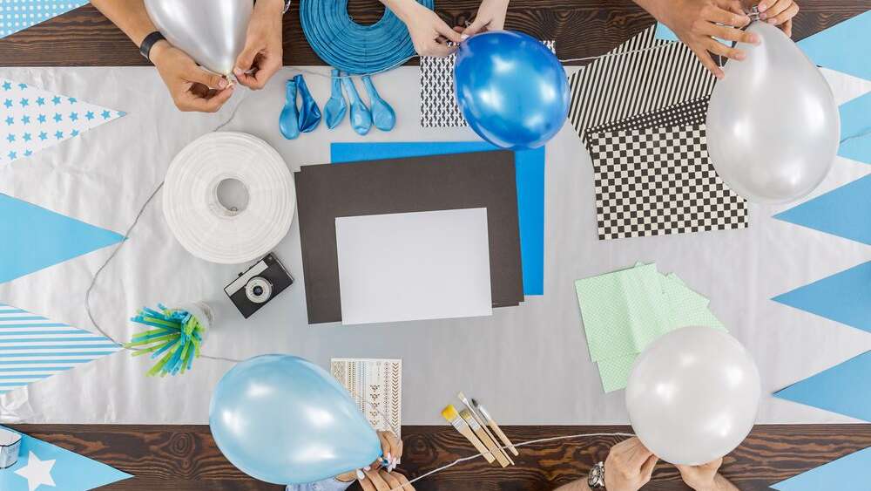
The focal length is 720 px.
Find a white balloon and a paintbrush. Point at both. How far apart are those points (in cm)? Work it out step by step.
White balloon: at (773, 121), depth ≈ 107.7 cm
Paintbrush: at (483, 427), depth ≈ 138.5 cm
Gap in the image plane ≈ 67.1 cm
Depth gap = 138.5 - 107.7 = 30.8 cm
Straight-line distance = √(gap in the image plane² + depth gap²) = √(67.1² + 30.8²) = 73.8 cm
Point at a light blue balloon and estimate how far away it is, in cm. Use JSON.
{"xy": [289, 421], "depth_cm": 109.2}
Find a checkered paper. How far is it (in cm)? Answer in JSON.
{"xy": [660, 184], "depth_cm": 137.8}
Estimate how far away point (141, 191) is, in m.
1.388
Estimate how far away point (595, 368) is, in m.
1.389
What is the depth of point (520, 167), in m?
1.380
